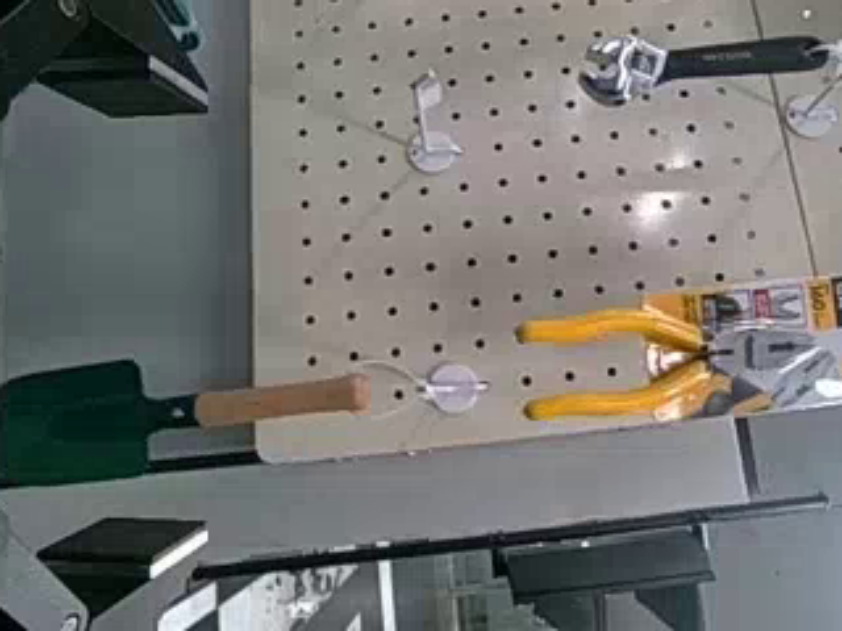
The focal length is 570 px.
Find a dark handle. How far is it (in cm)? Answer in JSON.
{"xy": [774, 56], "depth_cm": 33.5}
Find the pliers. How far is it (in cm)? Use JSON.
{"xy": [743, 348], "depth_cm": 30.0}
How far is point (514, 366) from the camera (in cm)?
39.0
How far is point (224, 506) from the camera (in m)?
0.409
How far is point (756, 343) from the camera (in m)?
0.298
